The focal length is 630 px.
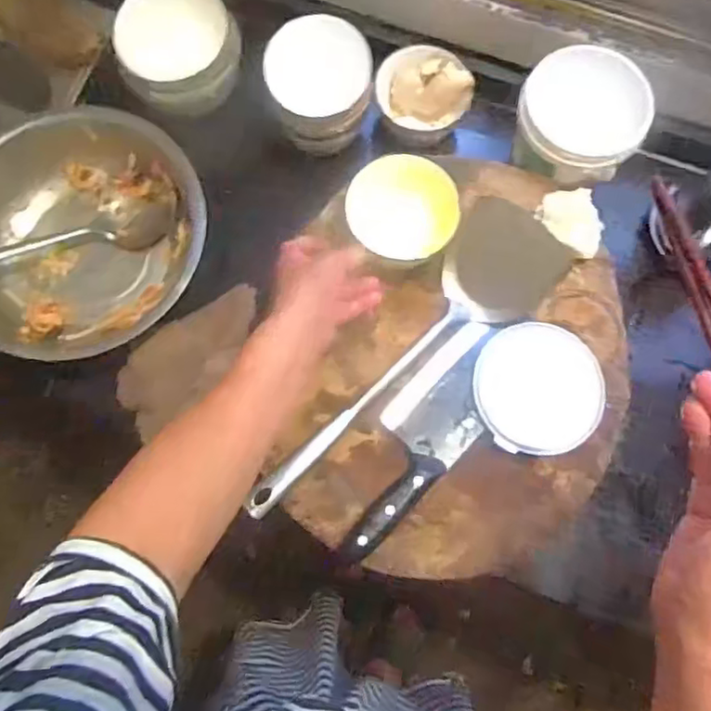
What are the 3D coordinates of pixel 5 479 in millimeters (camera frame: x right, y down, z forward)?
(-311, 110, 561)

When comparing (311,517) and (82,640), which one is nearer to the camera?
(82,640)

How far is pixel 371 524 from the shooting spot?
574mm

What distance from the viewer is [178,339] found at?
68.8 centimetres

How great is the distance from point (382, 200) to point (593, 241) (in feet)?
0.73

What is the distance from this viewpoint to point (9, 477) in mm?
564

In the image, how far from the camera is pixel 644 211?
2.390 feet

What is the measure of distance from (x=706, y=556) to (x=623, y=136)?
1.559 ft

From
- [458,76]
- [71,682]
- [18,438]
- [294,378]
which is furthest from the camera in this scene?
[458,76]

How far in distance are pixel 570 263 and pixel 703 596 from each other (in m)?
0.39

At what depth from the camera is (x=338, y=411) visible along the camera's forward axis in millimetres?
615

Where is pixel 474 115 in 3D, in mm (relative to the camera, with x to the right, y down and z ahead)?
(146, -294, 782)

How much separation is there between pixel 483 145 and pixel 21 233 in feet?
1.85

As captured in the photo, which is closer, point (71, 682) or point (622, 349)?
point (71, 682)

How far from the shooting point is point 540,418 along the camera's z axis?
61.1 centimetres

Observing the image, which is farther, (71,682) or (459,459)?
(459,459)

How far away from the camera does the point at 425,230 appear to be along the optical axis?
0.62m

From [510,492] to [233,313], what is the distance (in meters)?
0.35

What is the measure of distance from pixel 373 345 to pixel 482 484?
6.68 inches

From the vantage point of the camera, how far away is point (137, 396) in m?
0.66

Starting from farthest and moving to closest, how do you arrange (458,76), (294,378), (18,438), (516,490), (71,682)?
1. (458,76)
2. (516,490)
3. (18,438)
4. (294,378)
5. (71,682)

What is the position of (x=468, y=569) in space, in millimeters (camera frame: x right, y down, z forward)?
(108, 205, 606)

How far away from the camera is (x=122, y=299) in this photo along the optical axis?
72.0 centimetres
